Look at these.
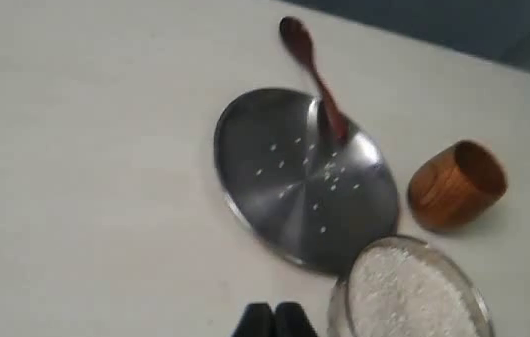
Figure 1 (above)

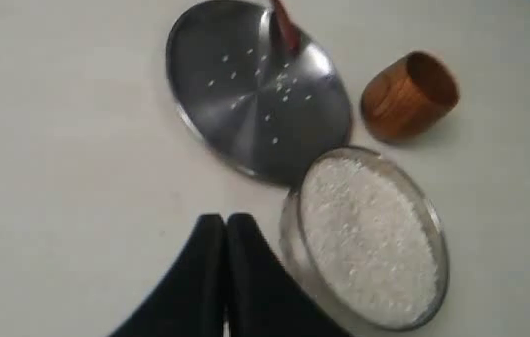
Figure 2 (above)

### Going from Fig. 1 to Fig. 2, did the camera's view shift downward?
Yes.

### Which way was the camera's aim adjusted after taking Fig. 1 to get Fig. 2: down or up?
Down.

